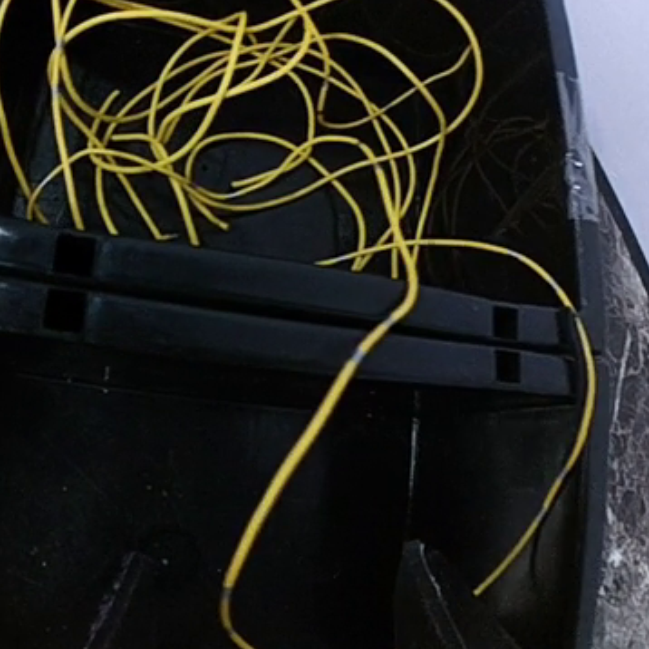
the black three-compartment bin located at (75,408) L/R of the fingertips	left
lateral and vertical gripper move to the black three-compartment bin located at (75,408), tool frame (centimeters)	left 5.6, down 2.0
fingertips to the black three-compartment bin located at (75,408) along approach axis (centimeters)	7.0
